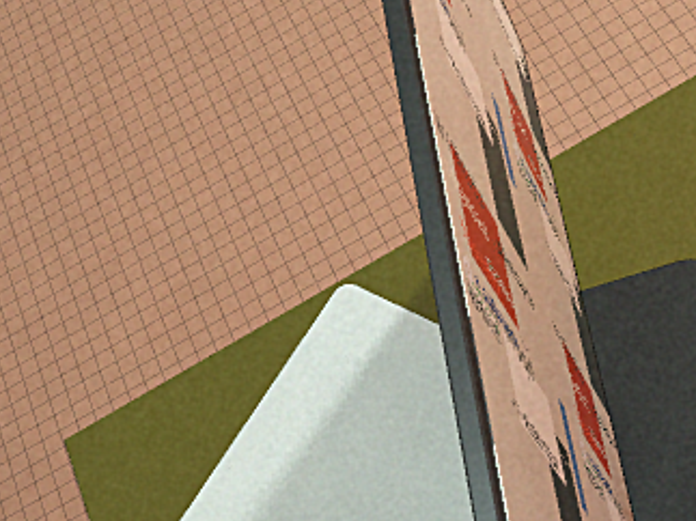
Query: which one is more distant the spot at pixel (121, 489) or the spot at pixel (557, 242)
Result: The spot at pixel (121, 489).
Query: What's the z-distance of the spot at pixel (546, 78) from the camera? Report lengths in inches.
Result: Approx. 83.1 inches.
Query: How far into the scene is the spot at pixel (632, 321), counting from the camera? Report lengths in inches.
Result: Approx. 32.7 inches.
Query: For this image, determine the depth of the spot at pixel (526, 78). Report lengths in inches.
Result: Approx. 33.0 inches.
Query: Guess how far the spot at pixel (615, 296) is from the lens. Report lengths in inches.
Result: Approx. 33.2 inches.
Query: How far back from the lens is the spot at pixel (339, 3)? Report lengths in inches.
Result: Approx. 92.5 inches.
